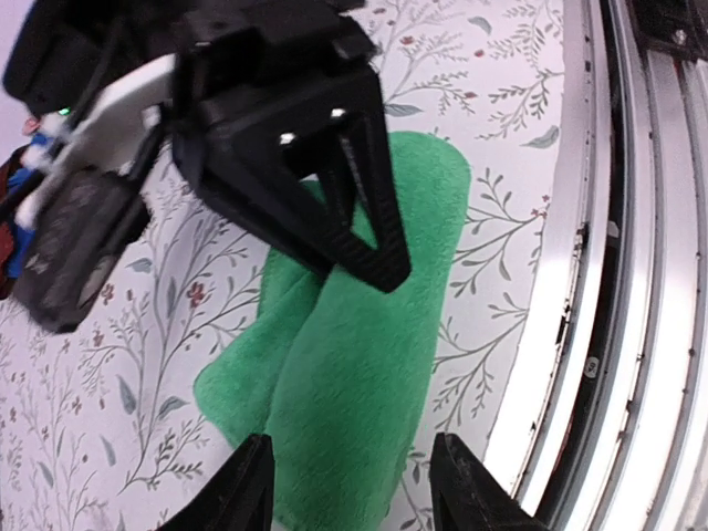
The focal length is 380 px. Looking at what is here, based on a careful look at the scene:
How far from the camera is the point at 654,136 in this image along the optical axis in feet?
0.544

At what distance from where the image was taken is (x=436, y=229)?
0.467 feet

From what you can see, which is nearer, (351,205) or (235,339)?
(351,205)

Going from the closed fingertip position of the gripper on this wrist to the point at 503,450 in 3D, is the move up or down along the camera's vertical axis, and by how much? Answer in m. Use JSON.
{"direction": "down", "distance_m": 0.031}

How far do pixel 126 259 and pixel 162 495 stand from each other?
0.564ft

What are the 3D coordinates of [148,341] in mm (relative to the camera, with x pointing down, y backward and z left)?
(53, -220, 133)

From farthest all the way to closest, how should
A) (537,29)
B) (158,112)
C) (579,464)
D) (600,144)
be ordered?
(537,29), (600,144), (579,464), (158,112)

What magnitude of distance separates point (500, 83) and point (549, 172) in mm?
73

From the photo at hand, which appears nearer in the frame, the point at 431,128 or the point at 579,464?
the point at 579,464

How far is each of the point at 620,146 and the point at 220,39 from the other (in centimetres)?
22.5

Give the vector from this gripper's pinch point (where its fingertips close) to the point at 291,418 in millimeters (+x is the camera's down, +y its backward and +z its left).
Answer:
(1, -23, 20)

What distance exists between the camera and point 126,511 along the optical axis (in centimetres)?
18.0

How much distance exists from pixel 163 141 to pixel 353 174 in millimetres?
72

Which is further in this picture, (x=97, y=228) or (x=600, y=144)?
(x=600, y=144)

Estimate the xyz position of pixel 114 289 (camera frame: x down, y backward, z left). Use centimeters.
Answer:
(2.2, -24.8, 18.0)

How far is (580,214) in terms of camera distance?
0.172 m

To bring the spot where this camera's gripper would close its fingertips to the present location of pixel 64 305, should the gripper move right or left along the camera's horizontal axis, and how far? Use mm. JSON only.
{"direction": "left", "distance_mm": 82}

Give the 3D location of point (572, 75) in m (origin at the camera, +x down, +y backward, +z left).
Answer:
(-0.120, -0.197, -0.145)

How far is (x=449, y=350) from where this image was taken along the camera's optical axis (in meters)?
0.165

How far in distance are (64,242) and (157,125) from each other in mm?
54

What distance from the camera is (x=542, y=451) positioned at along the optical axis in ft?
0.486

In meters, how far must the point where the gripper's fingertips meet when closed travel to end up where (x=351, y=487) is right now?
0.027

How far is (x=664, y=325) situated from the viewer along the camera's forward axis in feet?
0.442

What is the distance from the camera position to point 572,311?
0.166 meters

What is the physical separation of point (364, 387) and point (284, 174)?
0.072 meters

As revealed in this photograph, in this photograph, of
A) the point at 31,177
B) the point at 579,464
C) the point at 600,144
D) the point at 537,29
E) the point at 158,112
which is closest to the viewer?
the point at 31,177

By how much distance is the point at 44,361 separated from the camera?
0.253 m
